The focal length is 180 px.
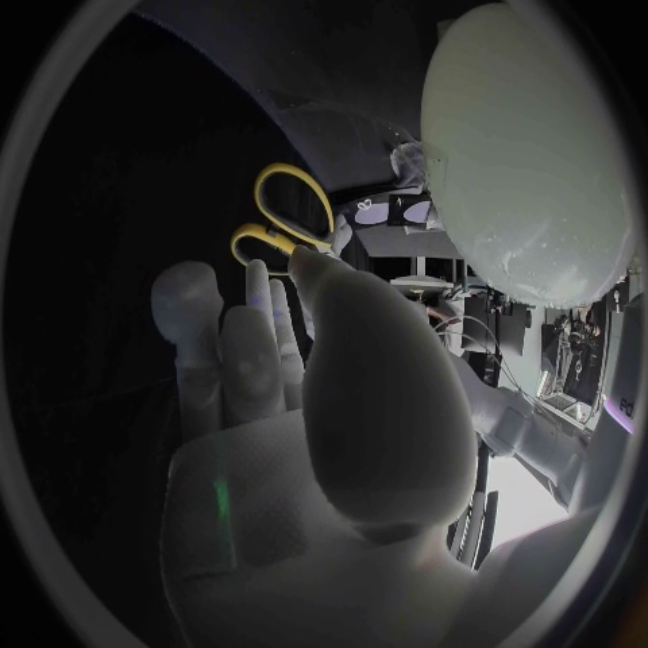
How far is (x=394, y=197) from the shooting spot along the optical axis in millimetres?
265

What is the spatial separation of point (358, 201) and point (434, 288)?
1350 millimetres

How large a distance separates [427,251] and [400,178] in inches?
14.77

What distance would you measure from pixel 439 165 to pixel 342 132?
15.1 cm

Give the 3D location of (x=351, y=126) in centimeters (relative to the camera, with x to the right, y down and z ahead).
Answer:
(3.8, -18.2, 16.1)

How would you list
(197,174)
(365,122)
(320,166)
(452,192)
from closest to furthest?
(452,192) < (365,122) < (320,166) < (197,174)

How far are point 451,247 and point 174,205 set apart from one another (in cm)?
74.2

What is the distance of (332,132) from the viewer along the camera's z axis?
171mm

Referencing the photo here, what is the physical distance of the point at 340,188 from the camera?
0.270 meters

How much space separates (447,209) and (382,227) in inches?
13.51

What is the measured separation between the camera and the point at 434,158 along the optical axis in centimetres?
7.8

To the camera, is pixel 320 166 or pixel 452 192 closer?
pixel 452 192

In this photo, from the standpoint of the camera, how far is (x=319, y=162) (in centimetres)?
22.0

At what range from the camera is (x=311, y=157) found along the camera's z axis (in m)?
0.210

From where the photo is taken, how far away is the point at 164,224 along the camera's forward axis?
26.9 cm

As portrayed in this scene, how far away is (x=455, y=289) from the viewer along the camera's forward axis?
0.976m

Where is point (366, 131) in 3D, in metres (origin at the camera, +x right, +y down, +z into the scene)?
(0.057, -0.182, 0.165)

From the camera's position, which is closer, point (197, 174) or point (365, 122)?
point (365, 122)

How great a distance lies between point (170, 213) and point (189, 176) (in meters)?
0.086

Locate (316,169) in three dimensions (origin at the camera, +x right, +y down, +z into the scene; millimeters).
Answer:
(-3, -181, 232)

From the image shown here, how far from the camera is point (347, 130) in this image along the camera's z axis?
16.7 centimetres

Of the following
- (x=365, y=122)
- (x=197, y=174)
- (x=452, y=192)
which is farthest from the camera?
(x=197, y=174)
